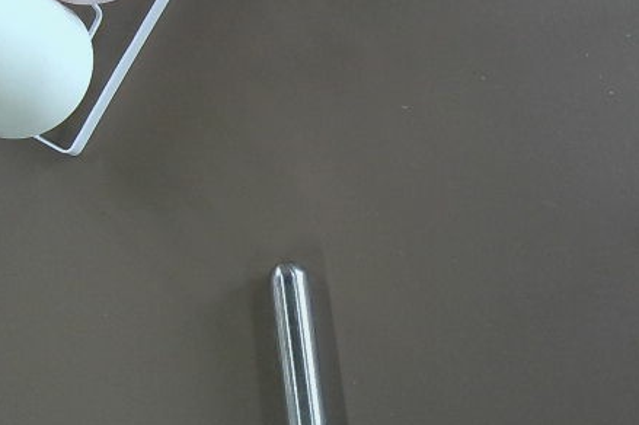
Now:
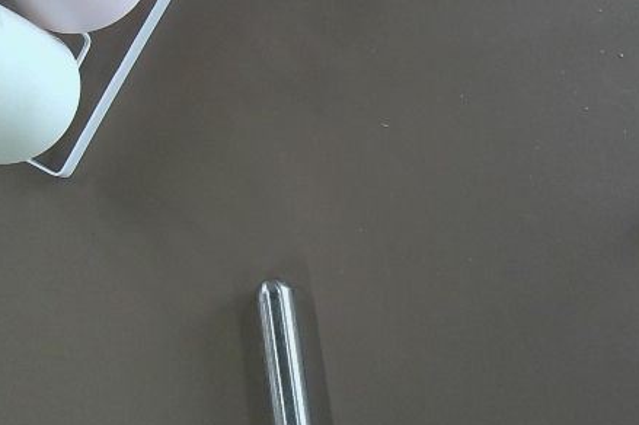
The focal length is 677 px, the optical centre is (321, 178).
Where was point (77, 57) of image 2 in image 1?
[89, 30]
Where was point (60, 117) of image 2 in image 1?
[71, 92]
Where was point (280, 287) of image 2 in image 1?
[294, 270]
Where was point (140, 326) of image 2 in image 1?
[149, 309]
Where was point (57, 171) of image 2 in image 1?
[66, 148]
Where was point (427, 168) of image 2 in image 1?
[446, 151]
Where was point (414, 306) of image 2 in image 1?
[430, 292]
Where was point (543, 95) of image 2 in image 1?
[567, 78]
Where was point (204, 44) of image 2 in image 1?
[218, 20]
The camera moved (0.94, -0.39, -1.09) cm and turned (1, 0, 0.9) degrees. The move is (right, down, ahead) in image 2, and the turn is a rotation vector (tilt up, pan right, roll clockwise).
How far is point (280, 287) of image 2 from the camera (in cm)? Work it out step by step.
In image 1: (294, 270)
Lens distortion: small
With the camera's turn undone = (294, 270) rotated by (-1, 0, -0.9) degrees = (295, 282)
Parallax in x = 295 - 280 = 15 px
Pixels from centre = 295 - 321 = -26 px
Depth = (focal length * move right - pixels from centre * move ahead) / parallax = (677 * 0.94 - (-26) * (-1.09)) / 15 = (636.38 - 28.34) / 15 = 608.04 / 15 = 40.5 cm
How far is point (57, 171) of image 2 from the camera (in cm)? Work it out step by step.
In image 1: (66, 148)
Lens distortion: small
With the camera's turn undone = (66, 148) rotated by (-1, 0, -0.9) degrees = (66, 164)
Parallax in x = 66 - 57 = 9 px, too small to triangulate
Depth: about 43.2 cm
